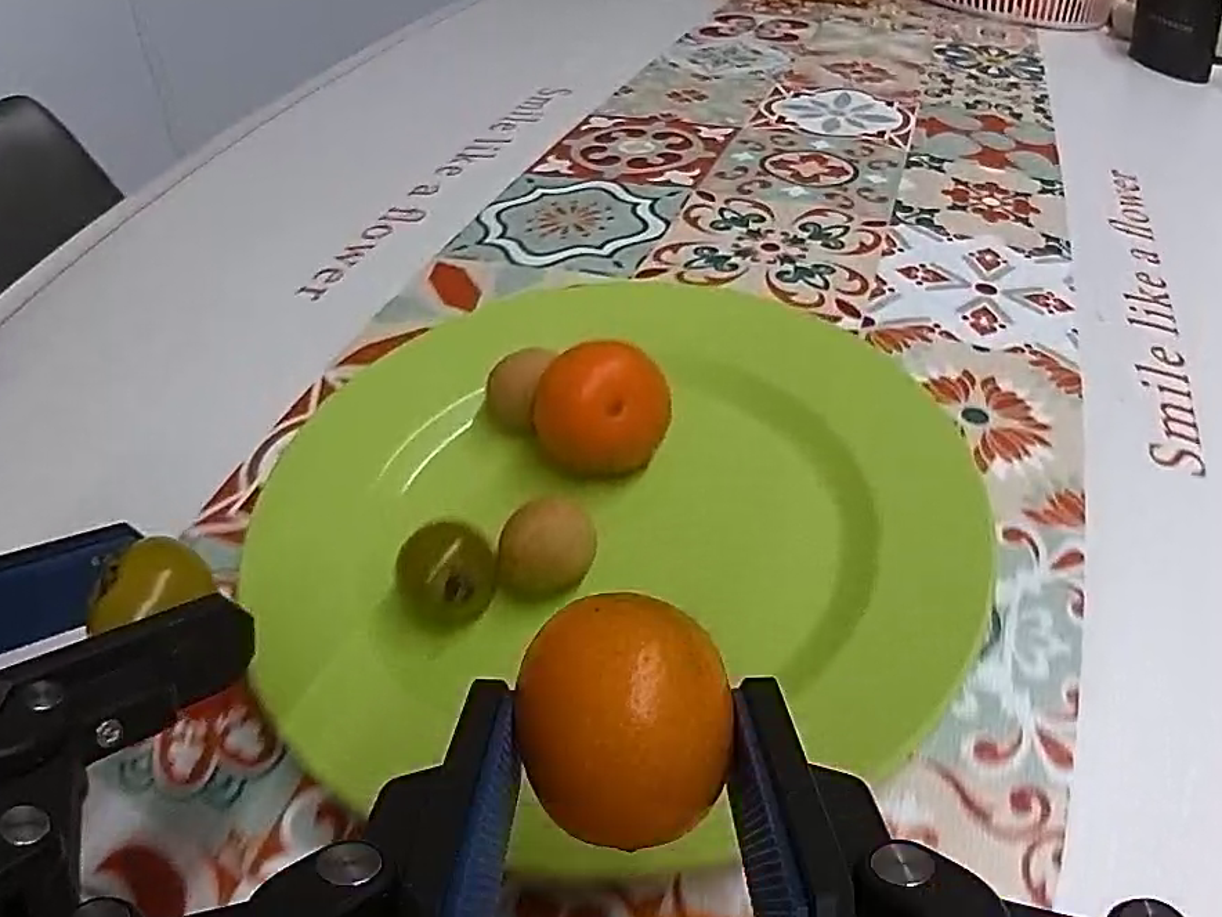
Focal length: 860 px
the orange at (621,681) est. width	2.9 cm
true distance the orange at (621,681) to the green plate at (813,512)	15.7 cm
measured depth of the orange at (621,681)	10.8 cm
